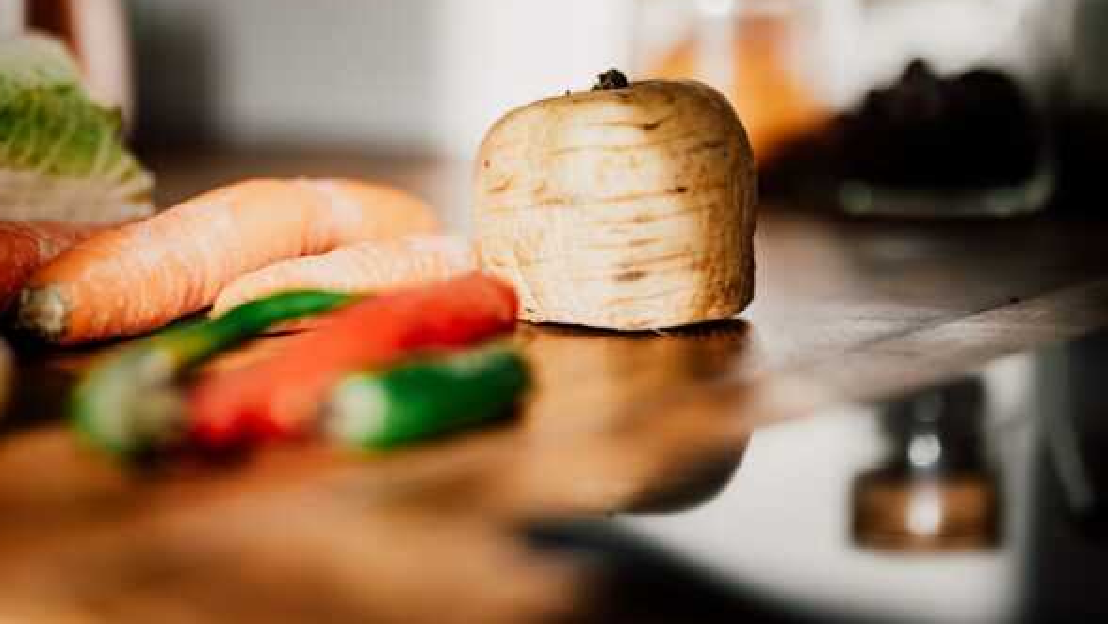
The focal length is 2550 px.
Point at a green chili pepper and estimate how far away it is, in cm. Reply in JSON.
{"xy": [155, 368], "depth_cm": 57.4}
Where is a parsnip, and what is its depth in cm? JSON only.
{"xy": [620, 206], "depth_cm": 69.3}
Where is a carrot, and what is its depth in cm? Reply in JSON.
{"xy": [206, 251], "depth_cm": 74.1}
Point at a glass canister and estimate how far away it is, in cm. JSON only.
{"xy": [945, 29], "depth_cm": 98.5}
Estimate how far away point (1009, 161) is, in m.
0.959
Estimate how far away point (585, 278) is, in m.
0.702
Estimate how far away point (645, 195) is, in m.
0.693
